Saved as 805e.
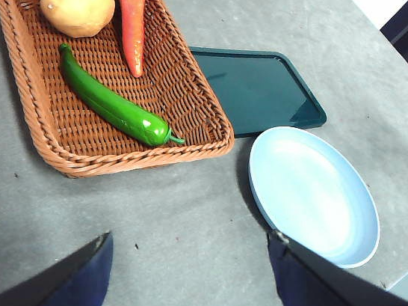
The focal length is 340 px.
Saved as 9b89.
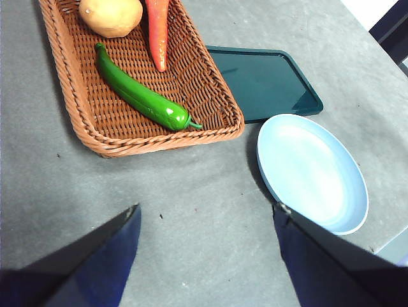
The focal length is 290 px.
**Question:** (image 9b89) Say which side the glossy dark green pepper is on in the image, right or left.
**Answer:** left

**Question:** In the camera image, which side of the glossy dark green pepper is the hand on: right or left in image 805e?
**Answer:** right

